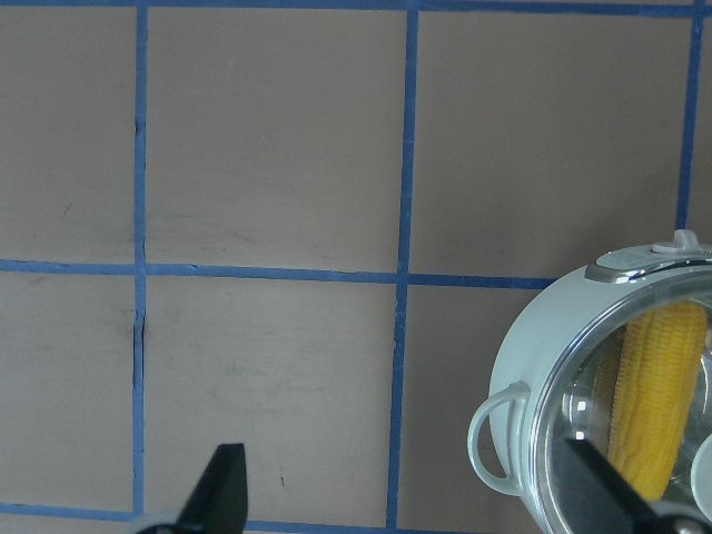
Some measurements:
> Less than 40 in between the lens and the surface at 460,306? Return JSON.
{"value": true}
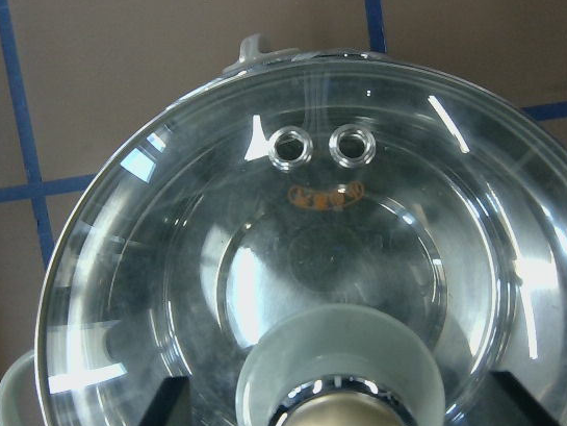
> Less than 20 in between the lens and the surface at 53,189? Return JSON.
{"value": true}
